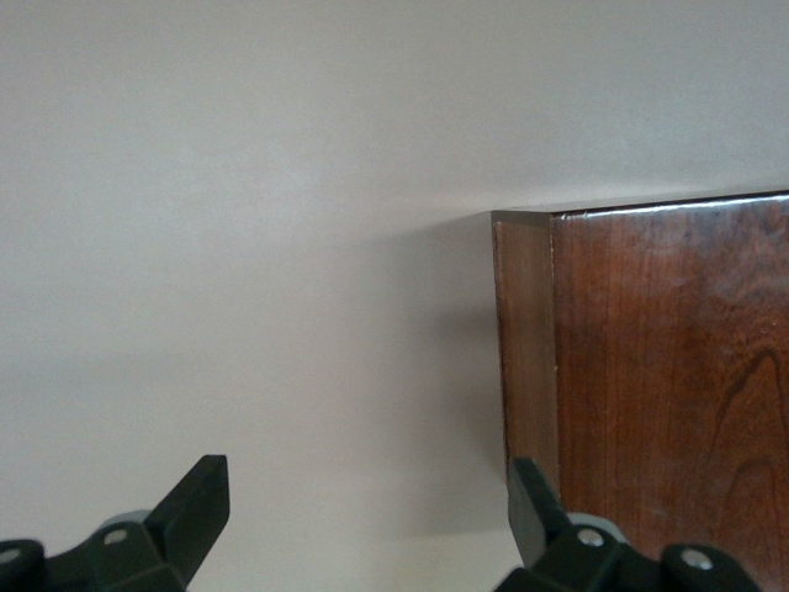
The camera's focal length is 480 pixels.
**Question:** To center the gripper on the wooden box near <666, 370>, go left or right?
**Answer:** right

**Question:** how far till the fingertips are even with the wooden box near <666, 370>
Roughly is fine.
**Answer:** 189 millimeters

